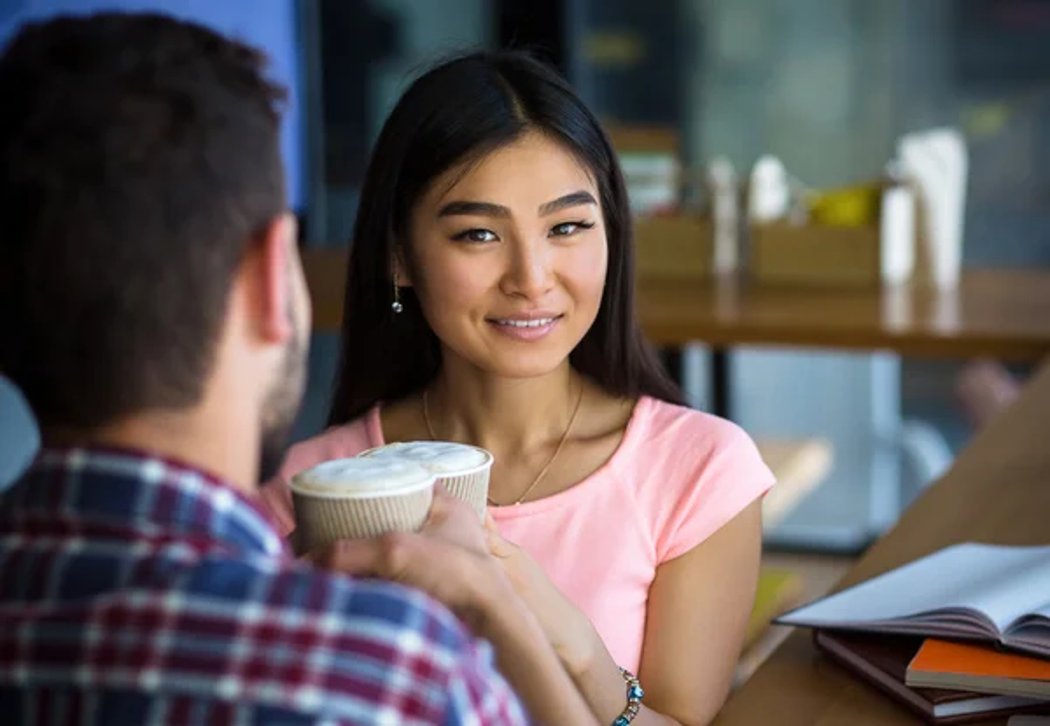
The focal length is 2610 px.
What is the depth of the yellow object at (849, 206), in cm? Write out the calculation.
Opposite edges: (808, 212), (880, 198)
True size ≈ 10.3 cm
Apparent size = √((880 − 808)² + (212 − 198)²) = 73 px
Depth = focal length × true size ÷ apparent size = 2610 × 10.3 ÷ 73 = 368.3 cm
